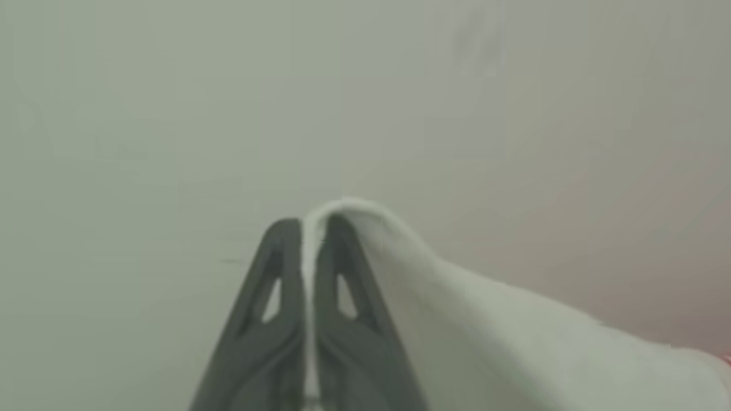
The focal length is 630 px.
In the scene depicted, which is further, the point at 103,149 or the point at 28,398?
the point at 28,398

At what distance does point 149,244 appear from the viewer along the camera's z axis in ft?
0.990

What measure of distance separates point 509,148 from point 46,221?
0.724ft

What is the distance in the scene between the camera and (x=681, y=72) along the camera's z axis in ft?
0.884

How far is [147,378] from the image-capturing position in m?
0.333

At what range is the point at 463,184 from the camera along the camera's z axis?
0.289 meters

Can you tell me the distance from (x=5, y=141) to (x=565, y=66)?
0.830 ft

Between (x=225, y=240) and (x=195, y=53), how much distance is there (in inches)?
3.53

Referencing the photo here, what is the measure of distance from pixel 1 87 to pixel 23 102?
0.011 metres

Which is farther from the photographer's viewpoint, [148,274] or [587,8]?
[148,274]

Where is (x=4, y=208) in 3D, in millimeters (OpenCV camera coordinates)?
(-175, 2, 295)

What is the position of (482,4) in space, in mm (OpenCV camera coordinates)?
(47, -83, 258)

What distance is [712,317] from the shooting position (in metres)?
0.316

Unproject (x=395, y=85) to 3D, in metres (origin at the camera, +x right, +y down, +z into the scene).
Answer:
(0.012, -0.052, 0.271)

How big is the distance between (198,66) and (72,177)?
0.083 m

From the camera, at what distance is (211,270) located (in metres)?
0.307

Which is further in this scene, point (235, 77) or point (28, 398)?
point (28, 398)

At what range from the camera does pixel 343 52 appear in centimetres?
26.6

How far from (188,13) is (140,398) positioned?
208 mm

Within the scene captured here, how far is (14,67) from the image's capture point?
26.8 centimetres

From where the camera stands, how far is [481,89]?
0.272 meters
